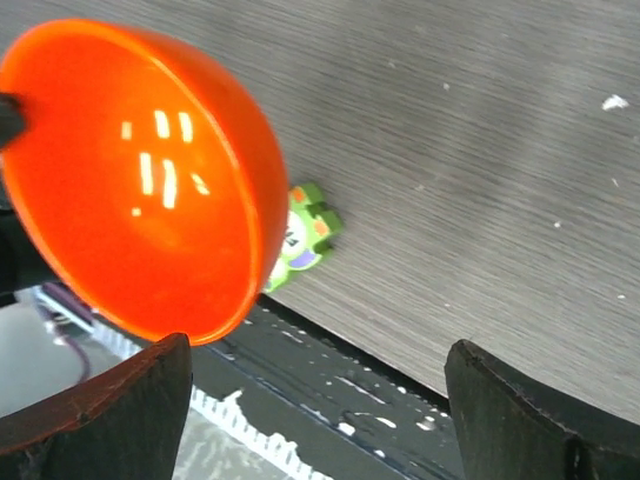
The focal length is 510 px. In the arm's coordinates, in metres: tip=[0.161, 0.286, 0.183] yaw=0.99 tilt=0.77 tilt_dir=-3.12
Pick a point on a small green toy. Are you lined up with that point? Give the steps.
Small green toy: pixel (314, 222)
Going straight down, the gripper lands at: (465, 251)
Gap right in the image ~ -0.089 m
Gap up in the image ~ 0.013 m
Image right, in the arm's axes = (cos(yaw), sin(yaw)) = (cos(0.99), sin(0.99)) = (0.549, 0.836)
Image up, in the arm's axes = (-sin(yaw), cos(yaw)) = (-0.836, 0.549)
Move = gap right * image right + gap up * image up = -0.089 * (0.549, 0.836) + 0.013 * (-0.836, 0.549) = (-0.060, -0.067) m
New position = tip + move = (0.161, 0.286) + (-0.060, -0.067) = (0.101, 0.219) m
Distance to move = sqrt((-0.060)**2 + (-0.067)**2) = 0.090 m
Lined up (within 0.02 m)? 0.090 >= 0.02, so no
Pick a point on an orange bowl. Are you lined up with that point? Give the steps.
Orange bowl: pixel (145, 171)
Going straight down, the gripper lands at: (465, 251)
Gap right in the image ~ -0.091 m
Gap up in the image ~ 0.049 m
Image right, in the arm's axes = (cos(yaw), sin(yaw)) = (cos(0.99), sin(0.99)) = (0.549, 0.836)
Image up, in the arm's axes = (-sin(yaw), cos(yaw)) = (-0.836, 0.549)
Move = gap right * image right + gap up * image up = -0.091 * (0.549, 0.836) + 0.049 * (-0.836, 0.549) = (-0.091, -0.049) m
New position = tip + move = (0.161, 0.286) + (-0.091, -0.049) = (0.070, 0.237) m
Distance to move = sqrt((-0.091)**2 + (-0.049)**2) = 0.103 m
Lined up (within 0.02 m)? 0.103 >= 0.02, so no
